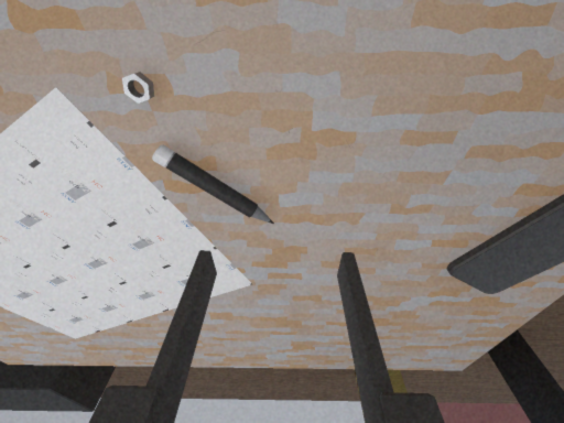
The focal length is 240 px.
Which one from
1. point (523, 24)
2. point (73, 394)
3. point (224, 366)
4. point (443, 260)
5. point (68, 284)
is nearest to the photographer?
point (523, 24)

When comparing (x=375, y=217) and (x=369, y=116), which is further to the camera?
(x=375, y=217)

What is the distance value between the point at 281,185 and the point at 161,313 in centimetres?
23.7

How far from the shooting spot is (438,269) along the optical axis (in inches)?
9.00

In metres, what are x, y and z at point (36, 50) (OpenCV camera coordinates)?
(-0.126, -0.083, 0.121)

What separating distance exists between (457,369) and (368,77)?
0.493 m

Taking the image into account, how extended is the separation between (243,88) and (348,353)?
0.381m

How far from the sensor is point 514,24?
113mm

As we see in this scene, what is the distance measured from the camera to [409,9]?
0.360ft

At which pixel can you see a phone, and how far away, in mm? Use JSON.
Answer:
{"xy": [514, 251], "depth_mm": 200}

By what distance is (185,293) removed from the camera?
101 millimetres

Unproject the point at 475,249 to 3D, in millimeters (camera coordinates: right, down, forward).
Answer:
(170, 33, 206)

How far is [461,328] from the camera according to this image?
0.303 meters

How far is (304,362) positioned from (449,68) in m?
0.415

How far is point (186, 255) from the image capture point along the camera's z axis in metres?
0.220

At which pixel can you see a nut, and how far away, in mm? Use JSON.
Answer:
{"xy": [133, 91], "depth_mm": 130}

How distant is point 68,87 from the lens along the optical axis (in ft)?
0.434

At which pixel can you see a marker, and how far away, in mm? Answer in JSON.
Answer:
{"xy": [208, 183], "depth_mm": 158}

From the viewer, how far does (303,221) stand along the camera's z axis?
0.632 feet

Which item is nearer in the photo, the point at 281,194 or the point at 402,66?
the point at 402,66
